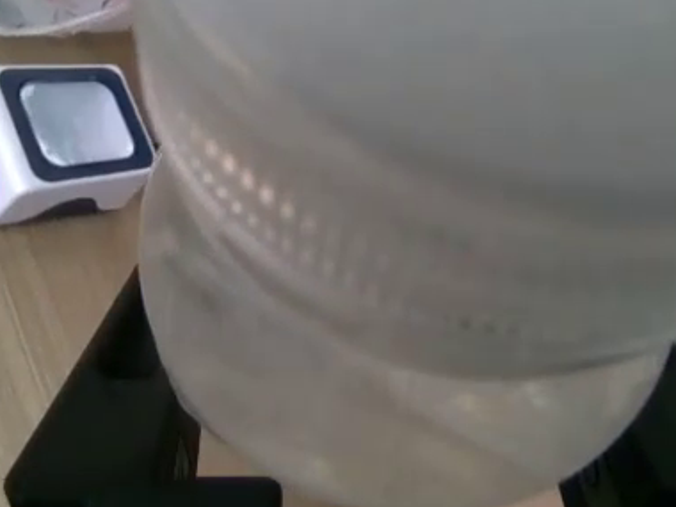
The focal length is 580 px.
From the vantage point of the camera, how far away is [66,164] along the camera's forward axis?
14.79 inches

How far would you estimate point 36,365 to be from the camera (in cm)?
36.9

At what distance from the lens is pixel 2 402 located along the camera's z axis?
346 millimetres

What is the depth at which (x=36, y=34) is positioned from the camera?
1.481 ft

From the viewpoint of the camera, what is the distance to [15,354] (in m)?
0.36

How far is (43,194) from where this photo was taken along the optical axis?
0.37 meters

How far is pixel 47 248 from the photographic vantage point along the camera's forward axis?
0.41 meters
